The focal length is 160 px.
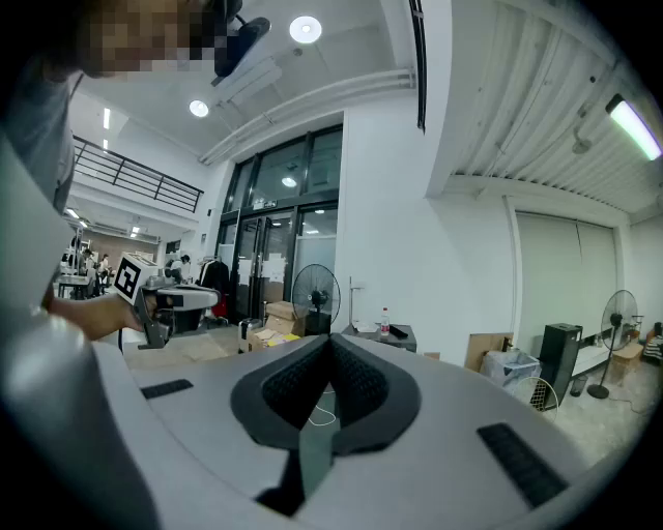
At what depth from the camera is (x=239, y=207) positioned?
354.8 centimetres

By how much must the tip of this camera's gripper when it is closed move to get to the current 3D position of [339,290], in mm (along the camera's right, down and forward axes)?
(107, 299, 1854)

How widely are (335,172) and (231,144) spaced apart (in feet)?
11.251

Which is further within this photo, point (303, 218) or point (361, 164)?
point (303, 218)

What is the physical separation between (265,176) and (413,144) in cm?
333.8

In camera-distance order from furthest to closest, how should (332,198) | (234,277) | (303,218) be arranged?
(234,277) → (303,218) → (332,198)

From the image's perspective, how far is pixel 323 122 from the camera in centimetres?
273.5

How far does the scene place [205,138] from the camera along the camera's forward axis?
325.7 cm

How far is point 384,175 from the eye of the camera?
1.941 m

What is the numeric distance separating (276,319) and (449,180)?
2.967 metres

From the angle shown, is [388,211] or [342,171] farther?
[342,171]

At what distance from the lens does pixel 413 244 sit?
1.727 m

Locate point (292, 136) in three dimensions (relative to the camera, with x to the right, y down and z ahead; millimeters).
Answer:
(-930, -3046, 3134)

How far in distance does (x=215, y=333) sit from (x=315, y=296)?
2.376m

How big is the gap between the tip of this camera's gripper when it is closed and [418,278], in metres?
1.865

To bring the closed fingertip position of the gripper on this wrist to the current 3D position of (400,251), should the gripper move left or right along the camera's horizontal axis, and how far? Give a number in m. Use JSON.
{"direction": "right", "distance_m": 0.829}

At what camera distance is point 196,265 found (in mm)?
3636

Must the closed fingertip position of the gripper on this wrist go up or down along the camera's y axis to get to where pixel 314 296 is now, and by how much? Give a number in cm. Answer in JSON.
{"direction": "down", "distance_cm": 34.8}

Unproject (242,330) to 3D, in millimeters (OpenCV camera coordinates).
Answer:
(-1255, 972, 1964)

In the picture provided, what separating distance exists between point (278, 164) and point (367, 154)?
7.841ft

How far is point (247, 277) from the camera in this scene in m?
3.153

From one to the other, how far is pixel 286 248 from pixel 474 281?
2.873m

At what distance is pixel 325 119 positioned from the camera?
2645 millimetres

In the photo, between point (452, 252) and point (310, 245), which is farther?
point (310, 245)

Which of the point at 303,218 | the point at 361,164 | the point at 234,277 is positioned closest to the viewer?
the point at 361,164

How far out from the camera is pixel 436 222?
1.644 meters

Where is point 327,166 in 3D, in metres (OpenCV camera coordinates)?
(-0.067, -1.889, 2.801)
